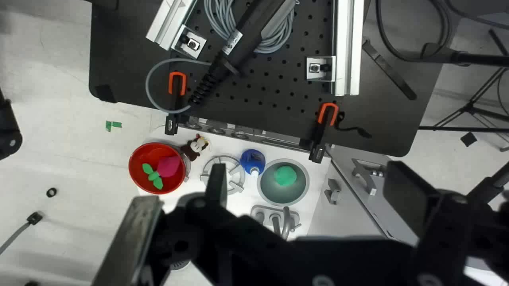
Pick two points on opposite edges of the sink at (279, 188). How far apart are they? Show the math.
Physical span ≈ 16.2 cm
Edges: (270, 203), (298, 162)
Apparent span = √((298 − 270)² + (203 − 162)²) = 50 px
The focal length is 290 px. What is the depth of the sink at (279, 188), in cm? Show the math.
Distance = focal length × physical span / apparent span = 290 × 16.2 / 50 = 94.0 cm
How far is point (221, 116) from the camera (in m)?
0.530
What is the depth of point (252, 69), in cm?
49.8
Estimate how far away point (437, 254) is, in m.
0.082
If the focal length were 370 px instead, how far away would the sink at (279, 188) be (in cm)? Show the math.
Distance = focal length × physical span / apparent span = 370 × 16.2 / 50 = 119.9 cm
